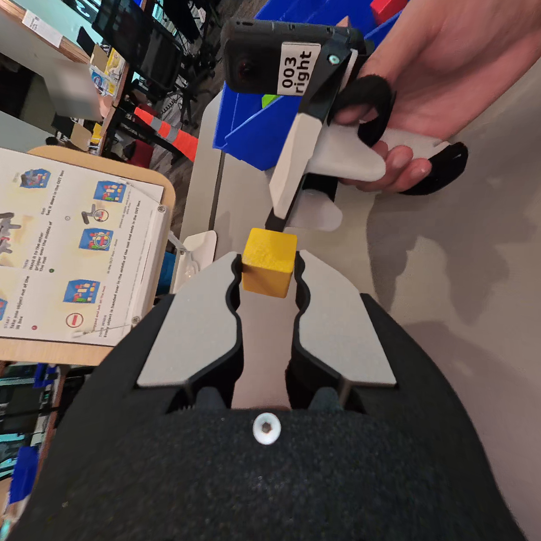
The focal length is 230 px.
Tell me the distance from the viewpoint to the point at x=504, y=232. Reply in plain English. Maybe 7.3in.
distance from camera to the point at x=345, y=43? Reply in plain English. Its depth is about 5.7in.
Find the real distance, not the image one, between the yellow cube at x=268, y=262 and the point at x=504, y=232. Reply in plain English. Somewhere around 8.0in.
Say the depth of the point at x=63, y=394. Reply in plain English. Close to 71.5in.
What's the length of the vector from the blue bin at x=248, y=140 to the grey table at x=453, y=307? Reply in plain English. My estimate is 13.0in.
What's the as-the-crow-flies distance from the instruction sheet at x=73, y=248 to the point at x=468, y=202? Reply in plain English. Straight line: 20.5in.
How distant is the point at x=25, y=188 from the point at x=37, y=214? Reply in plain English. It's about 1.8in.
